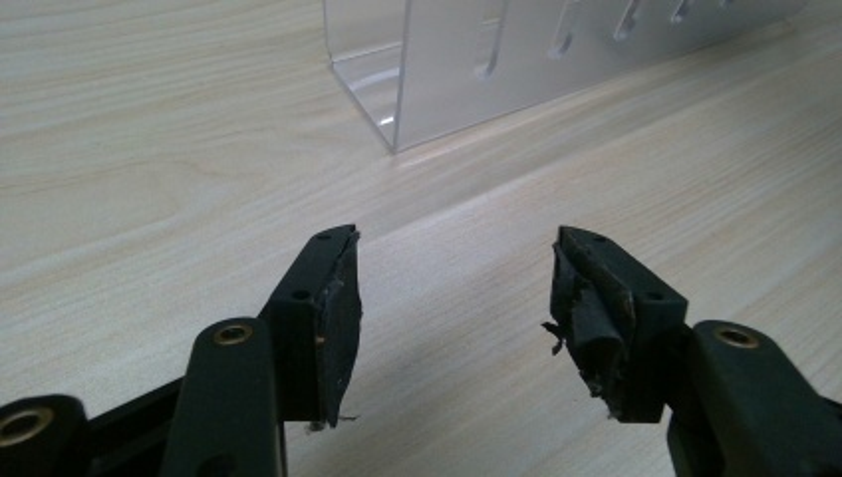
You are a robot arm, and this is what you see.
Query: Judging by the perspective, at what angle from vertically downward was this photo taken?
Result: 33°
